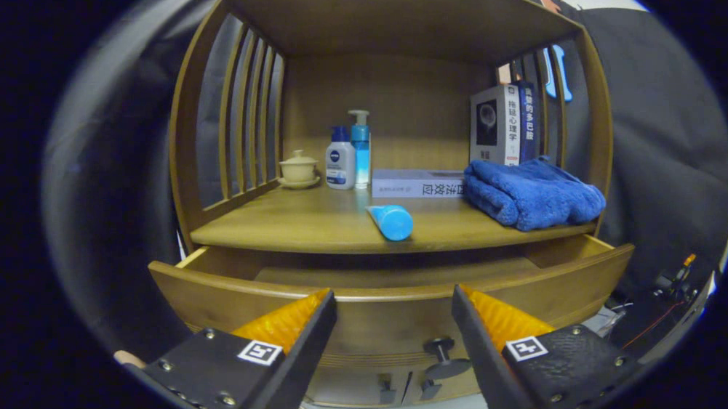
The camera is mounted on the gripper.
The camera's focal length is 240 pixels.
If an ultrasonic sensor beside the lens pinged both, which echo would return last: the blue tube or the lidded cup?
A: the lidded cup B: the blue tube

A

Would `dist(the blue tube) > dist(the lidded cup)` evaluate to true, with dist measured from the camera?
A: yes B: no

B

